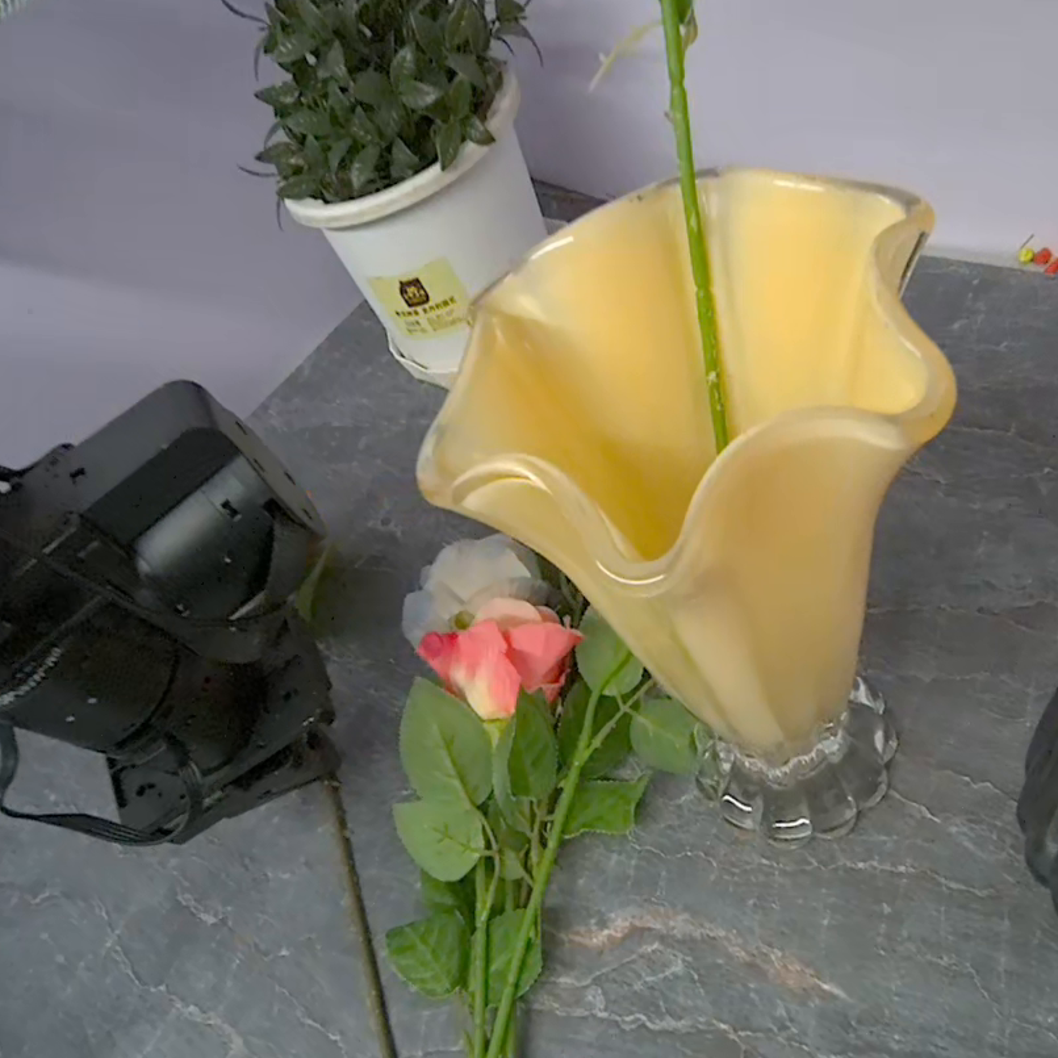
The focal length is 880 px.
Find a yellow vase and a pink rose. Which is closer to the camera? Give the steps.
Yellow vase: pixel (719, 550), depth ≈ 21.0 cm
Pink rose: pixel (490, 659), depth ≈ 41.0 cm
Depths: 21.0 < 41.0
Answer: yellow vase
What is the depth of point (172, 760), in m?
0.33
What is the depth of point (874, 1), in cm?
49.1
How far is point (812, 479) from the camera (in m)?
0.21
